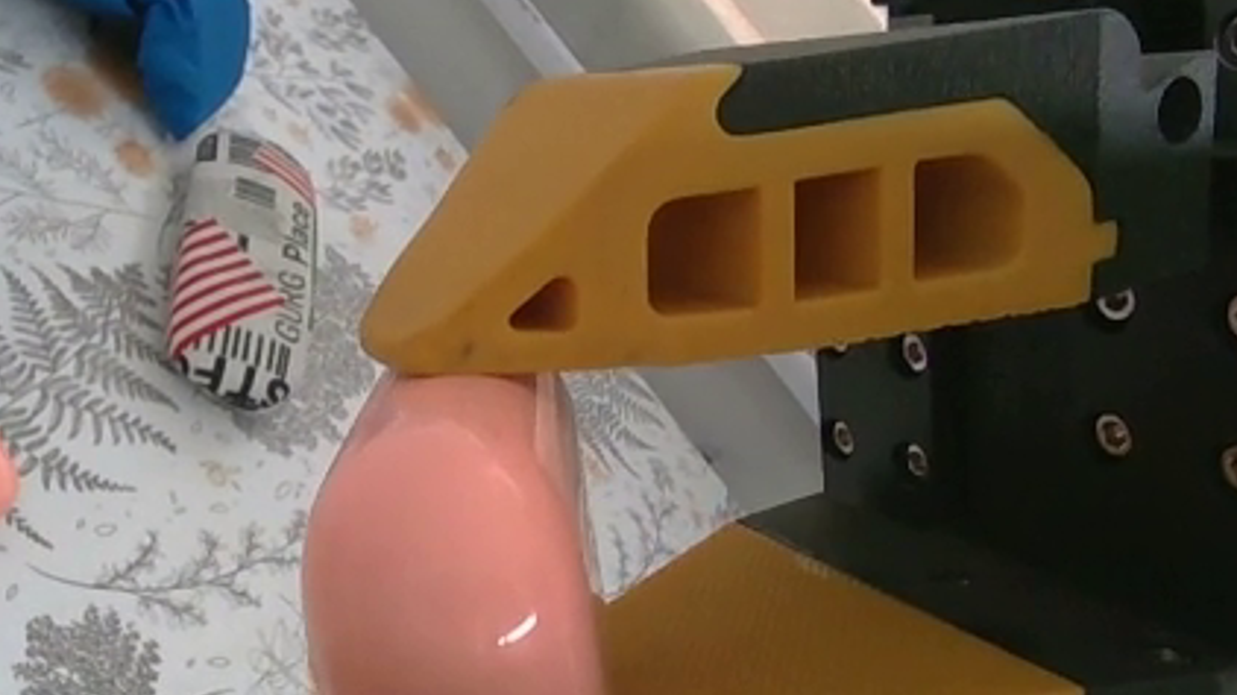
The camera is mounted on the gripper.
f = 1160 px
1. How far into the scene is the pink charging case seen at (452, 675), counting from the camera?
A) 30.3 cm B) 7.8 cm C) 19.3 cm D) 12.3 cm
B) 7.8 cm
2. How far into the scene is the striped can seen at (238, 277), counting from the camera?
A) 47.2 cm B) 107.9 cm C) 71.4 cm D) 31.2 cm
A) 47.2 cm
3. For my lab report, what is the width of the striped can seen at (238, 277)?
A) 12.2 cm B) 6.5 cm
B) 6.5 cm
